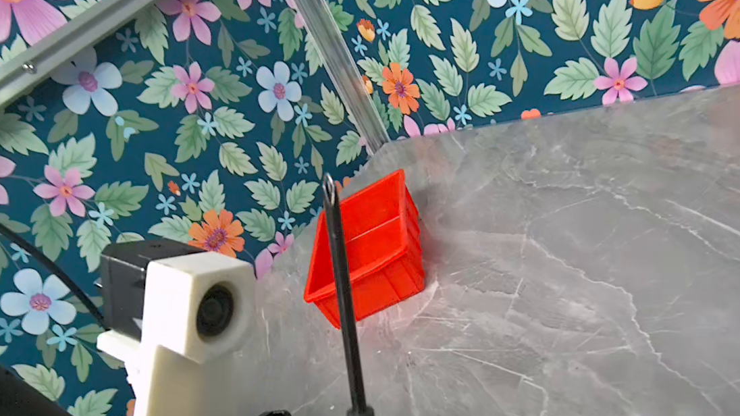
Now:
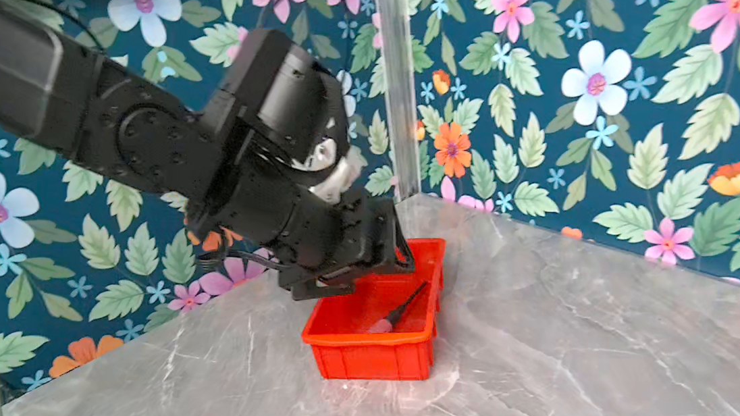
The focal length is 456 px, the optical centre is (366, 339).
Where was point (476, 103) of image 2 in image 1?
[402, 34]
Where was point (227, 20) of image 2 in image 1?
[161, 65]
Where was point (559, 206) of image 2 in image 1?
[510, 95]
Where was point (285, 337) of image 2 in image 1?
[292, 312]
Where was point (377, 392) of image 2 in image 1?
[372, 325]
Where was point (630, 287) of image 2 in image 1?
[585, 140]
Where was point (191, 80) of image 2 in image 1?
[150, 130]
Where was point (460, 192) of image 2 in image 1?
[422, 124]
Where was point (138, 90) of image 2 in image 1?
moved
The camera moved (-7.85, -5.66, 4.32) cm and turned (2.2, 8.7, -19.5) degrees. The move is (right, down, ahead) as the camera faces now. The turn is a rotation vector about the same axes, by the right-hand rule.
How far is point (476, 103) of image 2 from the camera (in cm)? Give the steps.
In image 1: (402, 34)
Lens distortion: small, but non-square pixels can throw off triangulation
Depth by eye: about 69.5 cm
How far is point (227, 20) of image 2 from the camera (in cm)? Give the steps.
In image 1: (161, 65)
Lens distortion: small, but non-square pixels can throw off triangulation
Depth by eye: about 60.1 cm
